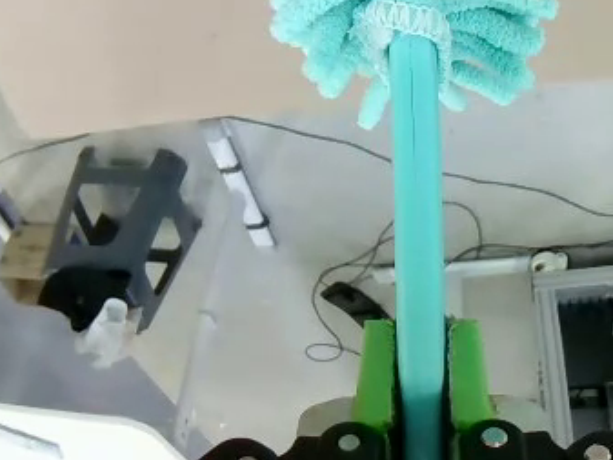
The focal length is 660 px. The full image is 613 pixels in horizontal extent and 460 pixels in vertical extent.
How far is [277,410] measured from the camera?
2.984 meters

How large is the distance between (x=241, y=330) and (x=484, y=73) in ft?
7.916

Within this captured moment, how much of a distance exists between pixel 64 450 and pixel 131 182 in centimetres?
80.5

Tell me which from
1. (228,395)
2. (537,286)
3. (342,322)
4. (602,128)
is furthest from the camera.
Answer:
(228,395)

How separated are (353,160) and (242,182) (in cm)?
33.0

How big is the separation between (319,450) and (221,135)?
5.527 feet

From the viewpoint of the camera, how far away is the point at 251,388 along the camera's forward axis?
2840 mm

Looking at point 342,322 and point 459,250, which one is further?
point 342,322

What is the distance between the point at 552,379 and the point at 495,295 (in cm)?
42.0

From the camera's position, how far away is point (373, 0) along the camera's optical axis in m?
0.123

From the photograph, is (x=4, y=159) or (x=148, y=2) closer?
(x=148, y=2)

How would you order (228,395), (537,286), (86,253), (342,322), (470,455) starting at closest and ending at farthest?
(470,455)
(86,253)
(537,286)
(342,322)
(228,395)

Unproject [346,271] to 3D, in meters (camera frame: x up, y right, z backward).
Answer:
(-0.135, 0.127, -2.126)

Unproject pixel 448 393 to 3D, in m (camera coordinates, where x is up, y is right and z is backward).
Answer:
(-0.032, 0.027, -0.125)

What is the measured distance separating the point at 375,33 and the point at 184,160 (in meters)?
1.794

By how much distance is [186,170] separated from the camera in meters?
1.891

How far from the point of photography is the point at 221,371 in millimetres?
2767

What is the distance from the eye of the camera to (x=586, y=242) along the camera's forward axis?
1.828m

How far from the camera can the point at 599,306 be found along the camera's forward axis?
1.742 meters

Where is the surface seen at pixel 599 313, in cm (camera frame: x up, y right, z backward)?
(-24.9, 81.7, -172.9)

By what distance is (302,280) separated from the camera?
2.195 m

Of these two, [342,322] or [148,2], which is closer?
[148,2]

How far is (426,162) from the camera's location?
0.125 m
